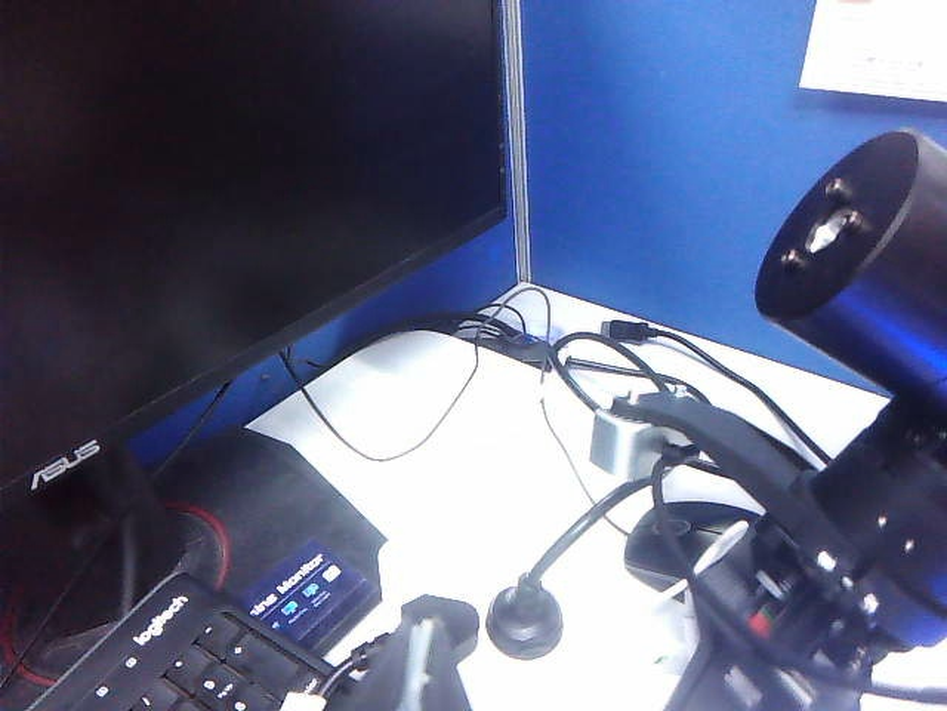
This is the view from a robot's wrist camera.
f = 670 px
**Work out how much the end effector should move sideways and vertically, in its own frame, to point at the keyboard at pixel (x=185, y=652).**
Left by 138 mm; down by 206 mm.

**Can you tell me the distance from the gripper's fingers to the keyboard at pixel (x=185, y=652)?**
291 mm.

